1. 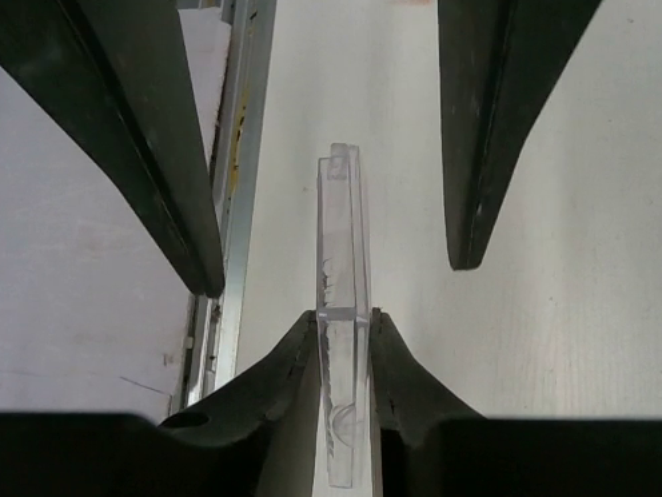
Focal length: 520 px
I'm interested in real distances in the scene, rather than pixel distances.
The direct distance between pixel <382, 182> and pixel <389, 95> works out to 6.2 cm.
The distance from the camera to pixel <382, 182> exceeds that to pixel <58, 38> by 26.6 cm.
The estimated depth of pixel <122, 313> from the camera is 37.8 cm.
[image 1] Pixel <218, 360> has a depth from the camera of 35.4 cm.
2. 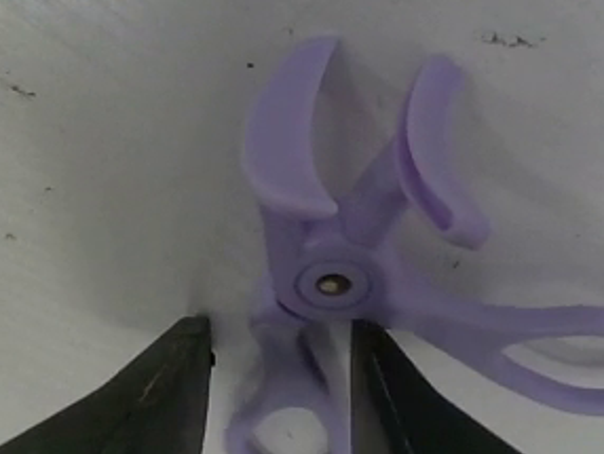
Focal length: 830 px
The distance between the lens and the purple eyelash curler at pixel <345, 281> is 12.8 cm.
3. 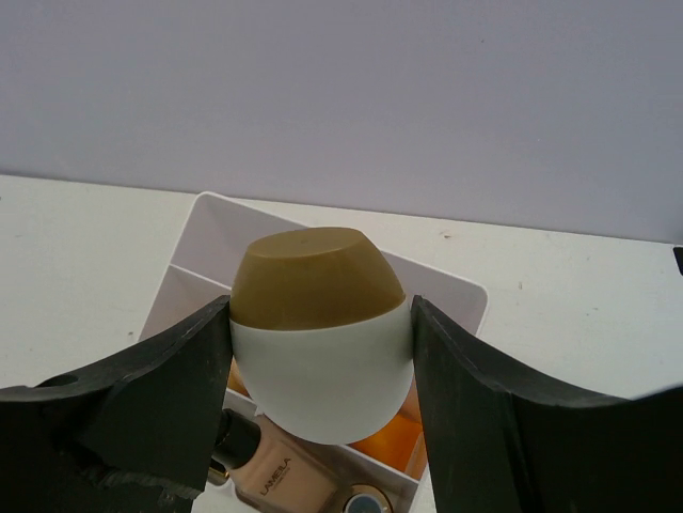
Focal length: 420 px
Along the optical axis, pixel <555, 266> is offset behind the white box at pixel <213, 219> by 9.8 cm.
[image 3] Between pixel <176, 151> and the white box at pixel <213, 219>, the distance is 17.0 cm.
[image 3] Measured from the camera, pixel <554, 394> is 6.8 cm away.
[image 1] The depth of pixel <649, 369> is 28.0 cm.
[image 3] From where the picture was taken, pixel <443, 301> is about 23.7 cm away.
